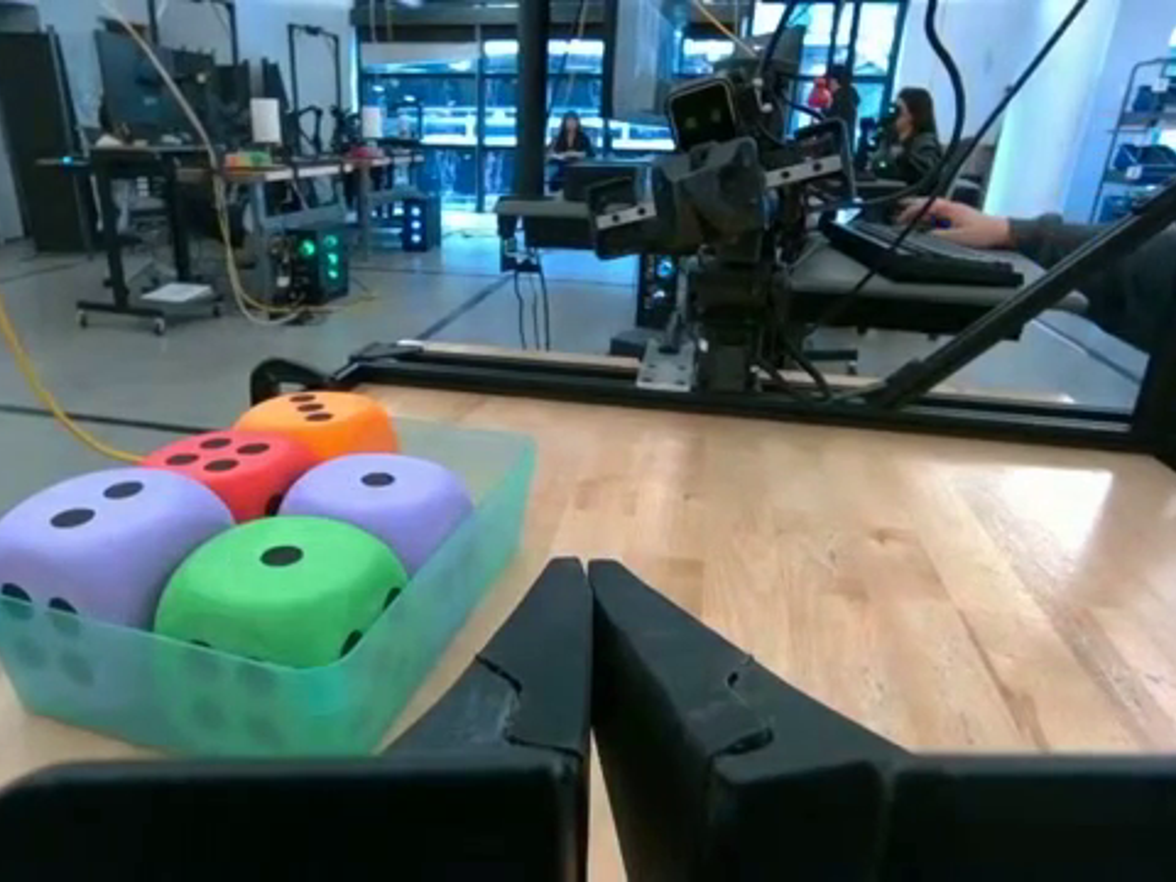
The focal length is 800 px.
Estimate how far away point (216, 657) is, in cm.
28.0
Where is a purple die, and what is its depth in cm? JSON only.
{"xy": [383, 491], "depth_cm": 37.6}
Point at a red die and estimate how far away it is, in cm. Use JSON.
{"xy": [246, 464], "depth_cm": 39.5}
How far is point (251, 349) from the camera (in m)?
3.901
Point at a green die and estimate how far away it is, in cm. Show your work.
Location: (278, 591)
Endpoints: (184, 562), (381, 611)
Apparent span = sqrt((381 - 184)^2 + (611 - 562)^2) = 203 px
Physical span ≈ 7.9 cm
Distance = focal length * physical span / apparent span = 800 * 7.9 / 203 = 31.1 cm
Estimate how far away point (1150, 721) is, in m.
0.359
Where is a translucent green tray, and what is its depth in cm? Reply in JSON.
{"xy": [175, 697], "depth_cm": 30.2}
